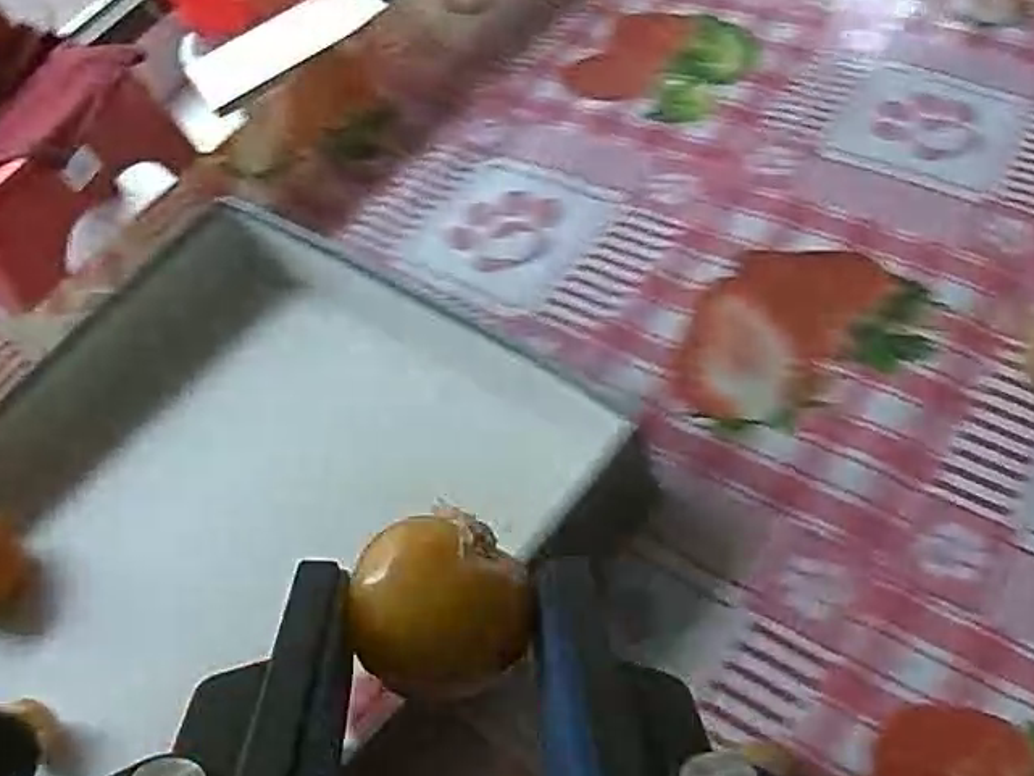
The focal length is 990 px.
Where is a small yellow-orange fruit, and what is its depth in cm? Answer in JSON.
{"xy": [441, 607], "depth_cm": 11.1}
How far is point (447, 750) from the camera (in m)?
0.26
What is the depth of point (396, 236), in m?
0.41
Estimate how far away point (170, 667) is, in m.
0.30
